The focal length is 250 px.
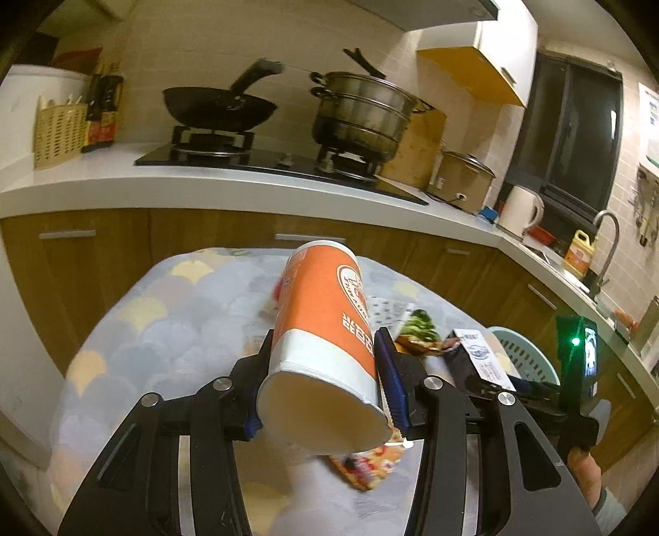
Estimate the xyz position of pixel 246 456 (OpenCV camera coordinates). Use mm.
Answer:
(-62, 136, 144)

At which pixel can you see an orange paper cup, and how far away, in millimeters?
(325, 325), 92 millimeters

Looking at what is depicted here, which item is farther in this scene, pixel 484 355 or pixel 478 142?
pixel 478 142

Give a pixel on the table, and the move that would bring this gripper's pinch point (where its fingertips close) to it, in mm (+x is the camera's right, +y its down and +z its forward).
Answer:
[136, 325], offset (-193, 18, 64)

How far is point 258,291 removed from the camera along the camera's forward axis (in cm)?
30.4

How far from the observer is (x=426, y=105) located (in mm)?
971

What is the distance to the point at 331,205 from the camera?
449 millimetres

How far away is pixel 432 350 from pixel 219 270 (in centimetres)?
27.0

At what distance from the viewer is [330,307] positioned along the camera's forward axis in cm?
10.2

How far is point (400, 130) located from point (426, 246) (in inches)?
14.09

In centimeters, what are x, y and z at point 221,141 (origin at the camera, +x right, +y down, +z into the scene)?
(-27.7, -33.8, 54.6)

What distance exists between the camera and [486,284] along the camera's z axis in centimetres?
85.1

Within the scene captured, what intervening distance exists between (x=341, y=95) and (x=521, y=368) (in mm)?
889

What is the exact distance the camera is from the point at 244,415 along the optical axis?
0.208ft

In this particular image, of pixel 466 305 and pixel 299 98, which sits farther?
pixel 466 305

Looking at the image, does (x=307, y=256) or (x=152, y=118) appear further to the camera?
(x=152, y=118)

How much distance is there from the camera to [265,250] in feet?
1.28

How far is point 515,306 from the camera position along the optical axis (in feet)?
2.41

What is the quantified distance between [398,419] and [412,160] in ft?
4.07
